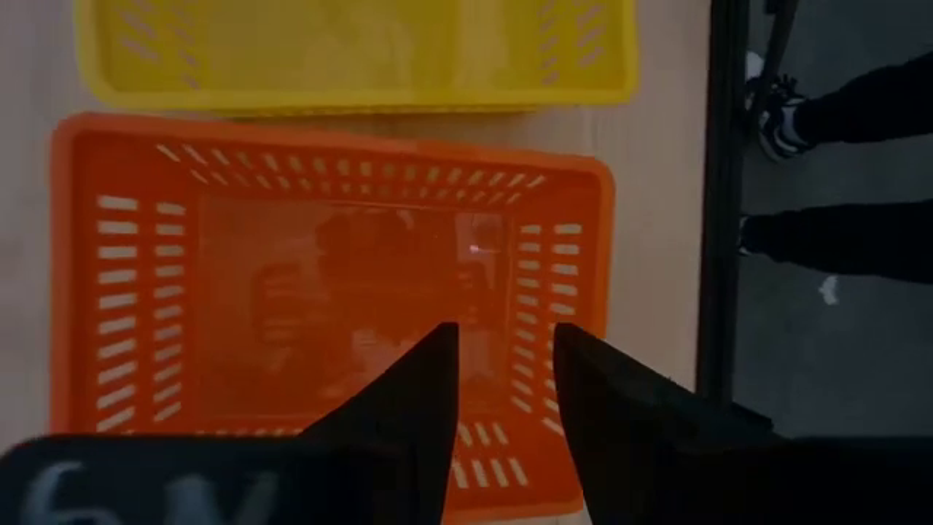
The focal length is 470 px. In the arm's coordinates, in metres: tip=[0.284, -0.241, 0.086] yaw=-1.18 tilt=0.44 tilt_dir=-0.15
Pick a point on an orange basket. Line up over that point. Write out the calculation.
Orange basket: at (328, 293)
Going straight down, the gripper lands at: (445, 319)
Gap right in the picture ≈ -0.047 m
Gap up in the picture ≈ 0.011 m
Picture right, in the arm's axes = (cos(yaw), sin(yaw)) = (cos(-1.18), sin(-1.18)) = (0.381, -0.925)
Picture up, in the arm's axes = (-sin(yaw), cos(yaw)) = (0.925, 0.381)
Move = gap right × picture right + gap up × picture up = -0.047 × (0.381, -0.925) + 0.011 × (0.925, 0.381) = (-0.008, 0.048) m
New position = tip + move = (0.284, -0.241) + (-0.008, 0.048) = (0.276, -0.193) m
Length of the move = √((-0.008)² + 0.048²) = 0.049 m
Lined up before moving (within 0.02 m)? 0.049 ≥ 0.02, so no
